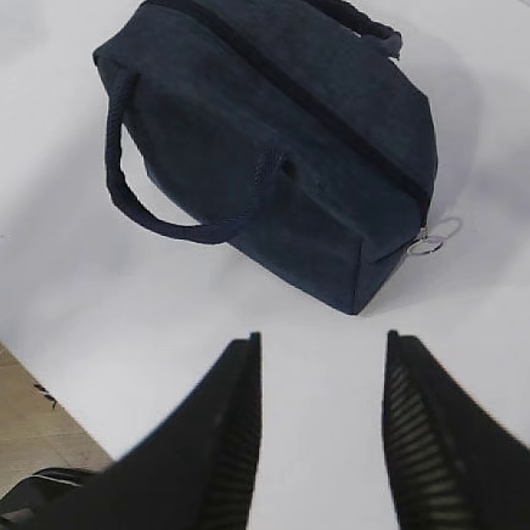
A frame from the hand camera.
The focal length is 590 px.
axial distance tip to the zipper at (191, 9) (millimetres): 302
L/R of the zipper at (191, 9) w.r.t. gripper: left
